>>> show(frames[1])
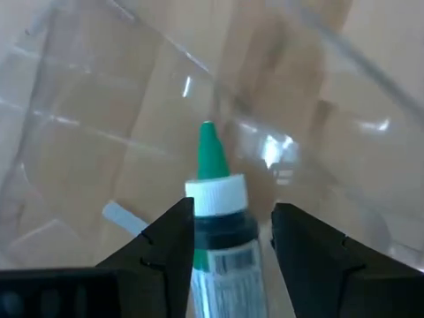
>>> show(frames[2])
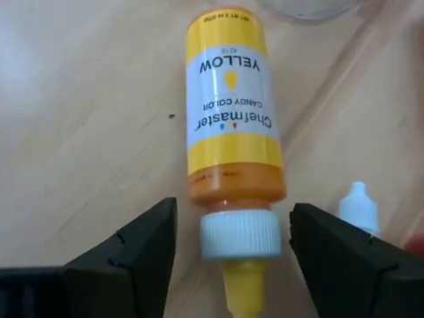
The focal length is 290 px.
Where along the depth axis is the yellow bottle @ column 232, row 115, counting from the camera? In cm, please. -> 9.8
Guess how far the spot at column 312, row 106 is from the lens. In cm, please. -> 13.8
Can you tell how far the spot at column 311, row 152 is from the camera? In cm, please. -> 12.9
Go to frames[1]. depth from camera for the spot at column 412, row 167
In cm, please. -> 15.6
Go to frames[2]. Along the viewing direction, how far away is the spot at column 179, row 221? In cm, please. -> 11.6
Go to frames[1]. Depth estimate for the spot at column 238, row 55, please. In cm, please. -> 15.0
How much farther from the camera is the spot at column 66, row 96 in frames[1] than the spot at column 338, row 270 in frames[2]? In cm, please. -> 7.4
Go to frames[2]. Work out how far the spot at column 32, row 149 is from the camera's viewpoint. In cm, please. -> 12.4
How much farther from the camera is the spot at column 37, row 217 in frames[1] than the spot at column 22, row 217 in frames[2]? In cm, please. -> 3.8
